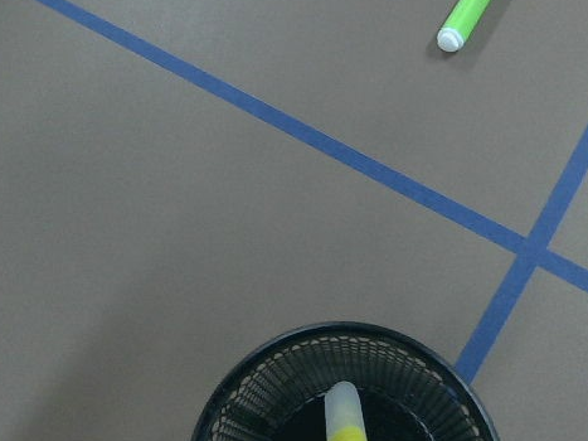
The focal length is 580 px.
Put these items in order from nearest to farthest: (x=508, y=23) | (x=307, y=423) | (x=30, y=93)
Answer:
1. (x=307, y=423)
2. (x=508, y=23)
3. (x=30, y=93)

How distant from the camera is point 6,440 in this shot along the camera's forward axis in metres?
0.273

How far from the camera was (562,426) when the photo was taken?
0.806ft

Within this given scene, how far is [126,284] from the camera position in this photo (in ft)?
0.977

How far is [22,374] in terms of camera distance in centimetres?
28.5

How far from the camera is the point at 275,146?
320 millimetres

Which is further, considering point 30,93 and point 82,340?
point 30,93

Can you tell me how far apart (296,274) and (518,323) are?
106 mm

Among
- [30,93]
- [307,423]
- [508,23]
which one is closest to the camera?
[307,423]

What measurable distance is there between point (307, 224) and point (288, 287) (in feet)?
0.113

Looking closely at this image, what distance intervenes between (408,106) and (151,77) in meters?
0.152

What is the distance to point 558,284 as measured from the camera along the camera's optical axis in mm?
270

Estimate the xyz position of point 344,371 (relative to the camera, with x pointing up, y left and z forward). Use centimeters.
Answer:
(-5.8, -1.9, 22.4)

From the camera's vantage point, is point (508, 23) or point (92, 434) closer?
point (92, 434)

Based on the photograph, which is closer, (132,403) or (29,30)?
(132,403)

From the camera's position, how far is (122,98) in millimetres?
346

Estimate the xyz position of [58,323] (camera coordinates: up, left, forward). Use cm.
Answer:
(-5.1, 11.8, 29.4)

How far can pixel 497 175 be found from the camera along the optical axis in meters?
0.296

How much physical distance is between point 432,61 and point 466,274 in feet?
0.417

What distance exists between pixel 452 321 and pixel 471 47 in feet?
0.525

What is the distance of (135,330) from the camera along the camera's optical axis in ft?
0.942

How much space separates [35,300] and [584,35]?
0.329m

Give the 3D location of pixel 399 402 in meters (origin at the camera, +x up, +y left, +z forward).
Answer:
(-0.079, -0.046, 0.253)
